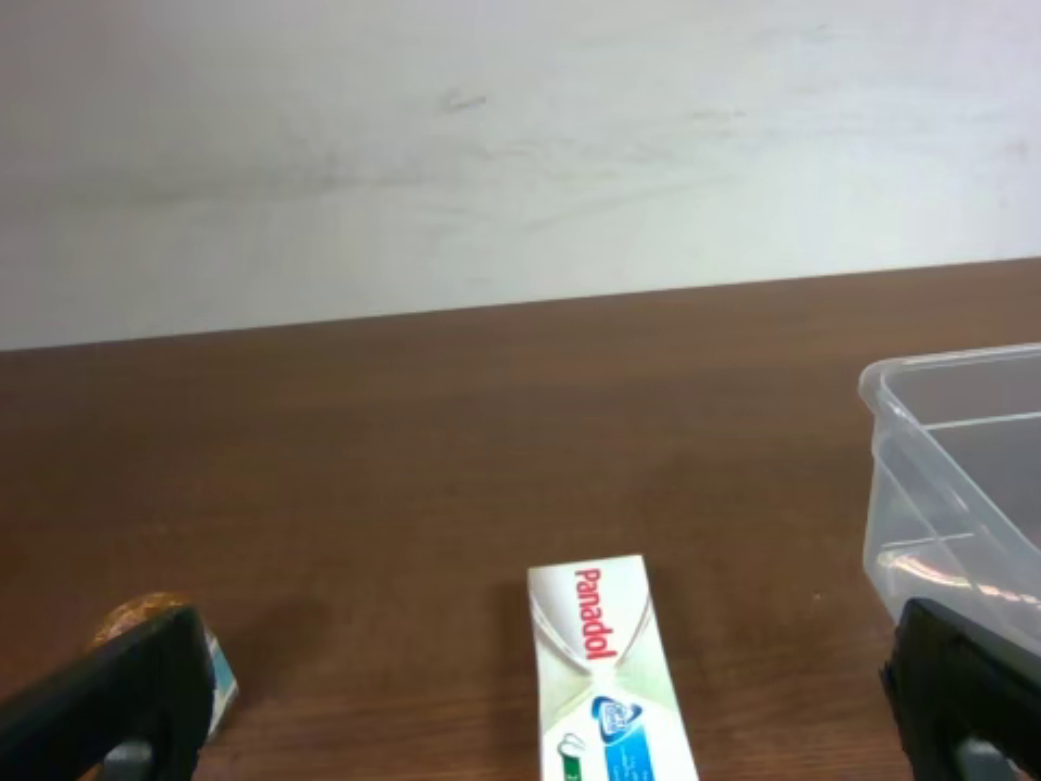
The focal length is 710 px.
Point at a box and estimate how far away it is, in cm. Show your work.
Pixel: (610, 712)
Opposite edges: (539, 676), (667, 667)
Size in the image = √((667 − 539)² + (676 − 667)²) = 128 px
Actual size ≈ 4.6 cm
Depth = focal length × actual size ÷ size in the image = 710 × 4.6 ÷ 128 = 25.5 cm
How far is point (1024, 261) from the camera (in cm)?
62.1
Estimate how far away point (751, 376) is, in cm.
48.1
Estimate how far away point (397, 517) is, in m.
0.379
